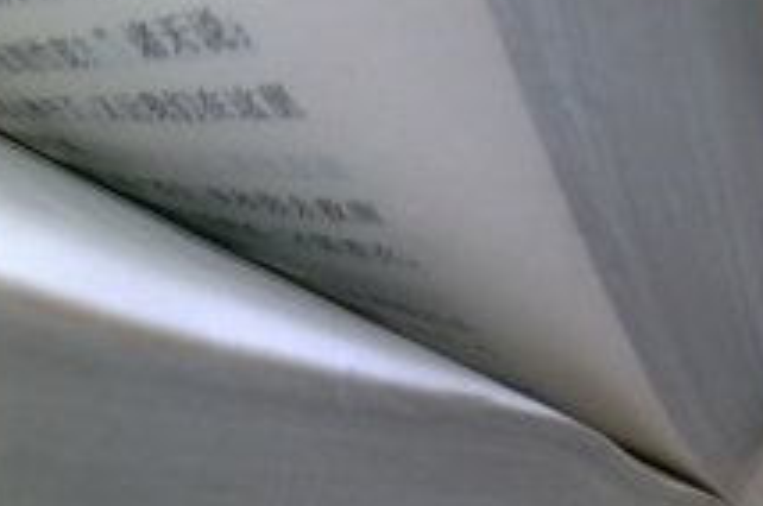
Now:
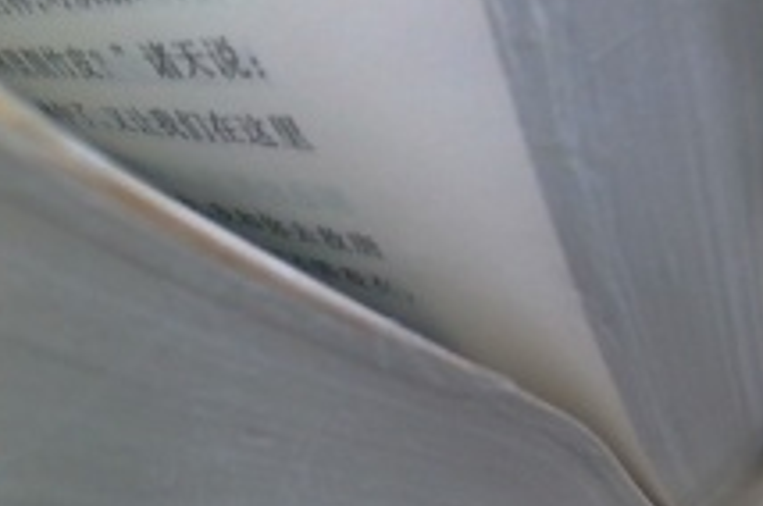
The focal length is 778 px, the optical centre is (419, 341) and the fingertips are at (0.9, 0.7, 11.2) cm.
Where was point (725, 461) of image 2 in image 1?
[745, 410]
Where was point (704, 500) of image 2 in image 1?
[727, 450]
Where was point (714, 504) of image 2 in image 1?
[737, 451]
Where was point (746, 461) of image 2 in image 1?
out of view
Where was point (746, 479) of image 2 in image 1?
out of view
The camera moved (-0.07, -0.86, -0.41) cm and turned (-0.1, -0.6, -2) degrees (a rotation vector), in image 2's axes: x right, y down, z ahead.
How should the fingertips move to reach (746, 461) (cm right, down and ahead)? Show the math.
Match in image 1: out of view, so can't triangulate
Depth by eye ≈ 10.4 cm
Right of the camera = (x - centre x) · depth / focal length = (746 - 419) · 10.4 / 778 = 4.4 cm
Down from the camera = (y - centre y) · depth / focal length = (461 - 341) · 10.4 / 778 = 1.6 cm
From the fingertips = (right, down, depth) - fingertips = (4.4, 1.6, 10.4) - (0.9, 0.7, 11.2) = (3.5, 0.9, -0.8) cm
Between the fingers? maybe
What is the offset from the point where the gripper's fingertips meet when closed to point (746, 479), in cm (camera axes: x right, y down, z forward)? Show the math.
Match in image 1: out of view, so can't triangulate
Depth by eye ≈ 10.8 cm
Right of the camera = (x - centre x) · depth / focal length = (746 - 419) · 10.8 / 778 = 4.5 cm
Down from the camera = (y - centre y) · depth / focal length = (479 - 341) · 10.8 / 778 = 1.9 cm
From the fingertips = (right, down, depth) - fingertips = (4.5, 1.9, 10.8) - (0.9, 0.7, 11.2) = (3.6, 1.2, -0.4) cm
Between the fingers? maybe
